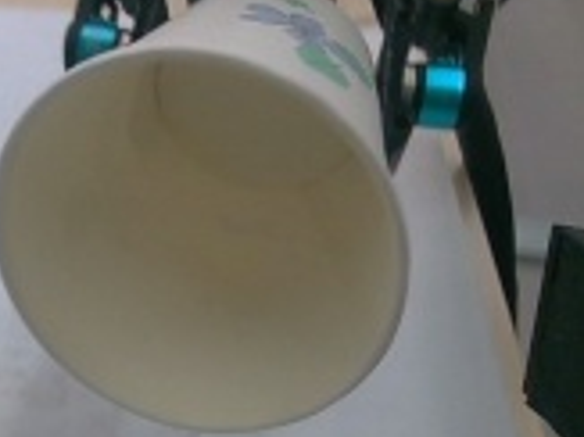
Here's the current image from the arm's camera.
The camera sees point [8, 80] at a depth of 44.9 cm.
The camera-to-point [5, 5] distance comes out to 53.2 cm.
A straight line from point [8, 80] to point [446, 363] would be 30.0 cm long.
